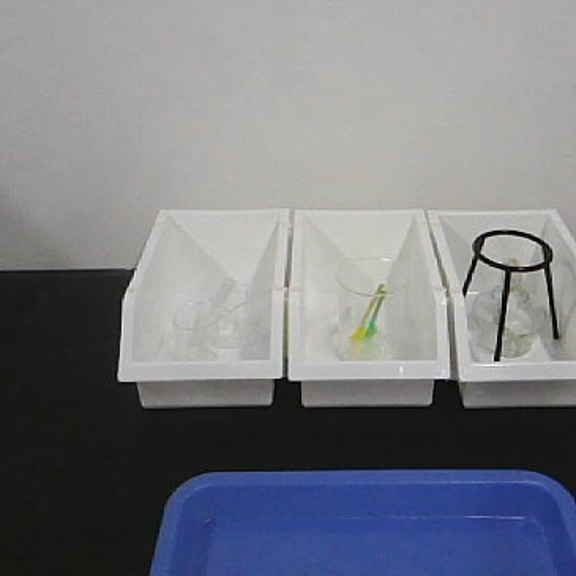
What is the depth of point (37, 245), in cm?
100.2
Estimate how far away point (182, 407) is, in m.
0.770
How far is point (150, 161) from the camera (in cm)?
95.2
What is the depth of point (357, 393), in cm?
76.3
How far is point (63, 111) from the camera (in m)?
0.927
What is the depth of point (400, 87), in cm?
92.2
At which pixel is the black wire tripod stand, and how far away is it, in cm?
(496, 232), 91.5 cm
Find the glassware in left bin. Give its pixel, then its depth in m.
(201, 329), 0.876 m
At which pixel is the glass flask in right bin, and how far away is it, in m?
(524, 332), 0.850 m
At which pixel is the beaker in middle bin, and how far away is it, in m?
(363, 297), 0.937 m
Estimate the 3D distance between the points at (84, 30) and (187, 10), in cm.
12.2
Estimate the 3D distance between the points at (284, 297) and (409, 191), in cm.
27.5
